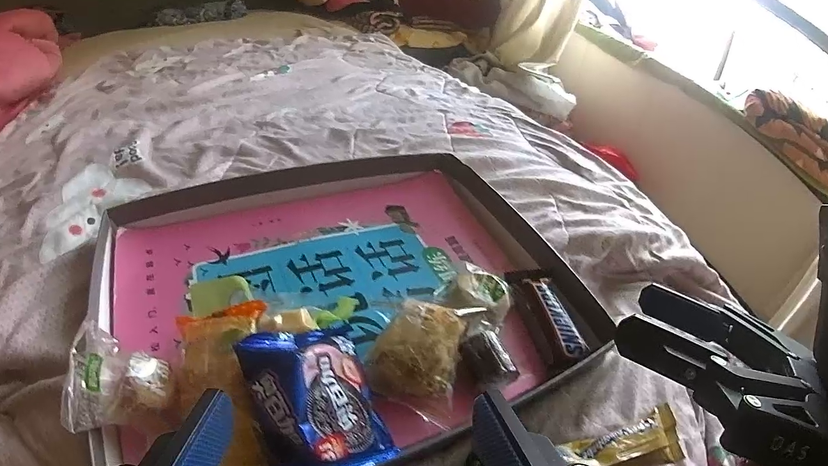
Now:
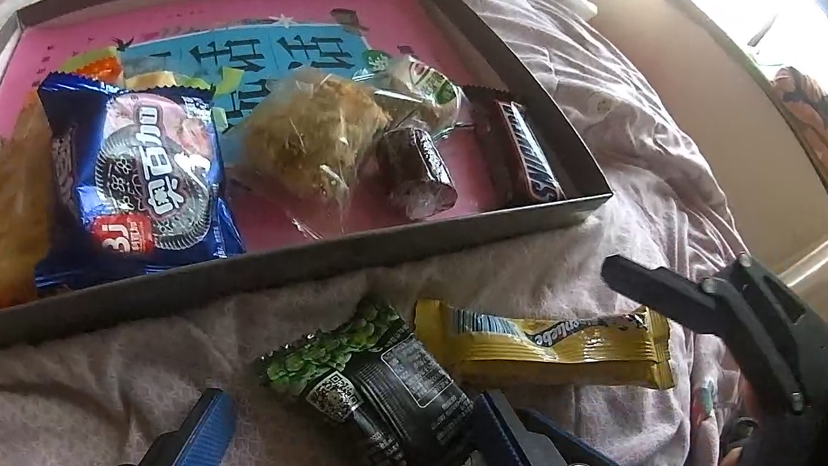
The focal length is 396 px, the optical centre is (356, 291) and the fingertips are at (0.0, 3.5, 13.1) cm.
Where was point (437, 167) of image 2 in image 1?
[506, 360]
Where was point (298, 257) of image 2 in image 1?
[436, 445]
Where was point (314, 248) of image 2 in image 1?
[446, 438]
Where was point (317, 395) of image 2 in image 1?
out of view
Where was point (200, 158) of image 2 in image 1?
[358, 385]
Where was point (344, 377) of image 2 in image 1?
out of view
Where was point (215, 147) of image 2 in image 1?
[363, 374]
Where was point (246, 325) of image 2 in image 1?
out of view
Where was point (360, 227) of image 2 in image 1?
[463, 413]
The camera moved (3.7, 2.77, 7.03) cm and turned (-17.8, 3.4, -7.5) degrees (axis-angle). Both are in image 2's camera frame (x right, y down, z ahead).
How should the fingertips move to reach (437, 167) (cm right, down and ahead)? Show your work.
Same point in image 1: (506, 360)
Lens distortion: too large to triangulate
Depth ≈ 13.8 cm
Right of the camera ≈ 2.9 cm
Down from the camera ≈ -4.5 cm
From the fingertips = (right, down, depth) - fingertips = (2.9, -4.5, 13.8) - (0.0, 3.5, 13.1) = (2.9, -8.0, 0.7) cm
Between the fingers? no
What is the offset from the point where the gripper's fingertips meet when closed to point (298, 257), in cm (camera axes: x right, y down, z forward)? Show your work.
Same point in image 1: (436, 445)
Lens distortion: small
Corrected for the turn = (436, 445) rotated by (17.8, -3.4, 7.5) degrees = (396, 321)
Disparity in x = 396 - 298 = 98 px
Pixels from centre = 396 - 356 = 40 px
Depth = (focal length × move right - pixels from centre × move ahead) / disparity = (396 × 3.7 - 40 × 7.03) / 98 = (1465.2 - 281.2) / 98 = 1184 / 98 = 12.1 cm
Right of the camera = (x - centre x) × depth / focal length = (298 - 356) × 12.1 / 396 = -1.8 cm
Down from the camera = (y - centre y) × depth / focal length = (257 - 291) × 12.1 / 396 = -1.0 cm
From the fingertips = (right, down, depth) - fingertips = (-1.8, -1.0, 12.1) - (0.0, 3.5, 13.1) = (-1.8, -4.5, -1.0) cm
Between the fingers? no
